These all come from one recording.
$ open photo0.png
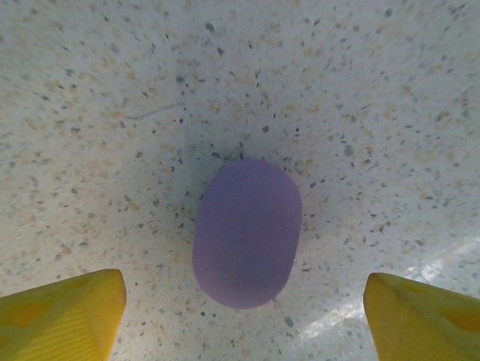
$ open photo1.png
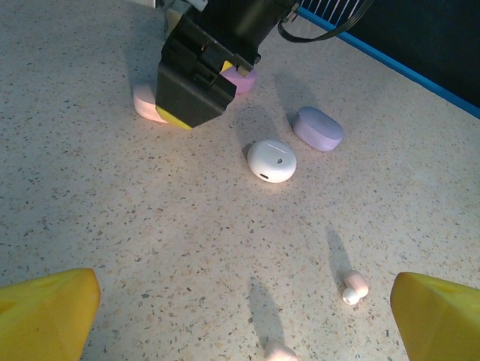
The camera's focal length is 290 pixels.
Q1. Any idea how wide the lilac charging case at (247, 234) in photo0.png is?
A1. approximately 41 millimetres

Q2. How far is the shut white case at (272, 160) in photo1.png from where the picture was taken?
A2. approximately 279 millimetres

